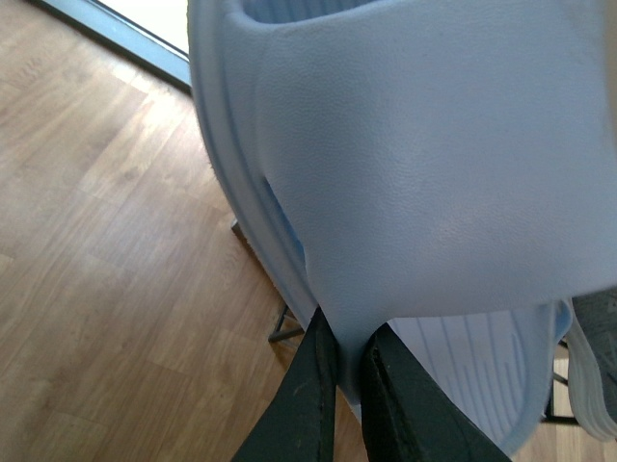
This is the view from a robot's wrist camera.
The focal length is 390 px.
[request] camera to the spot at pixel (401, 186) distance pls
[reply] Its depth is about 0.079 metres.
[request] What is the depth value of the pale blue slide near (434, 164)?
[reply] About 0.079 metres from the camera.
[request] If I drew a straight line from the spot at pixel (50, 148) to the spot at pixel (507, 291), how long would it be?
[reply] ~0.909 metres
